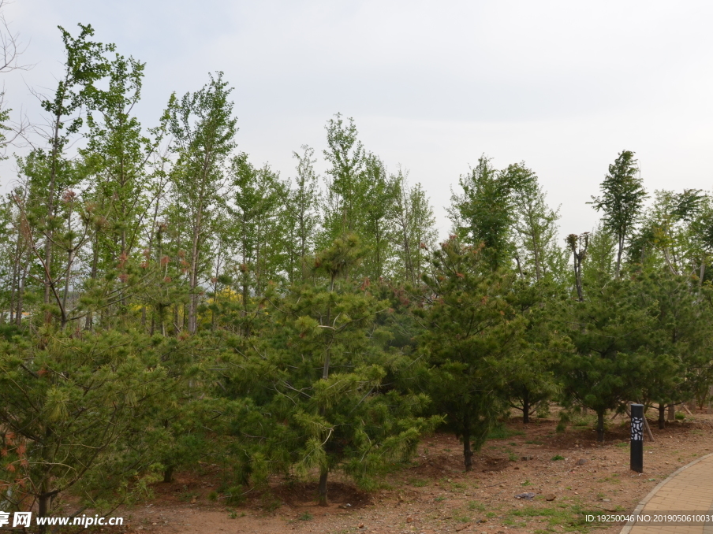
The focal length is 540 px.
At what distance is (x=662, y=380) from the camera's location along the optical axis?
13147 millimetres

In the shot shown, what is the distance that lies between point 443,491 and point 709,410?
13.4 m

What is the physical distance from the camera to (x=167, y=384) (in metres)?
7.85

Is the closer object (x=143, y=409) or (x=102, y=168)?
(x=143, y=409)

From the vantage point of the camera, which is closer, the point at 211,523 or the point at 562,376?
the point at 211,523

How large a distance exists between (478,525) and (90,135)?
14.4 m

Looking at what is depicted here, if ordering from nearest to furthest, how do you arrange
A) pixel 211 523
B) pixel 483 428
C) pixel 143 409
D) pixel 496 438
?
1. pixel 143 409
2. pixel 211 523
3. pixel 483 428
4. pixel 496 438

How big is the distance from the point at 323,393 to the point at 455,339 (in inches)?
165

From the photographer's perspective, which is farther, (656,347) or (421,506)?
(656,347)

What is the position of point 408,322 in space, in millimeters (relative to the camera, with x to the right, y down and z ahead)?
(1568, 1662, 16020)

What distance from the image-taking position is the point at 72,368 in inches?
270

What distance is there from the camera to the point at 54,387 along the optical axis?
6.40m

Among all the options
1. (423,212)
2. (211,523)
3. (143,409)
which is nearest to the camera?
(143,409)

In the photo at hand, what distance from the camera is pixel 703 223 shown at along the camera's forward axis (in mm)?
20713

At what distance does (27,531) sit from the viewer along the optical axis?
7.25 meters

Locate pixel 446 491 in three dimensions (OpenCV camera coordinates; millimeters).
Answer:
(1861, 4622, 11041)

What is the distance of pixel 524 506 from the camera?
28.8ft

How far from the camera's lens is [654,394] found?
13577 millimetres

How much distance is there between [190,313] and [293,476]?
980 cm

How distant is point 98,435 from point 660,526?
7.46 meters

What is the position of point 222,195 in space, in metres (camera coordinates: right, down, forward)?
(-5.11, -2.73, 20.57)

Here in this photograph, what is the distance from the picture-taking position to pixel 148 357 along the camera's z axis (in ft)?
24.6

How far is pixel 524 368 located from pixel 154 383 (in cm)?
831
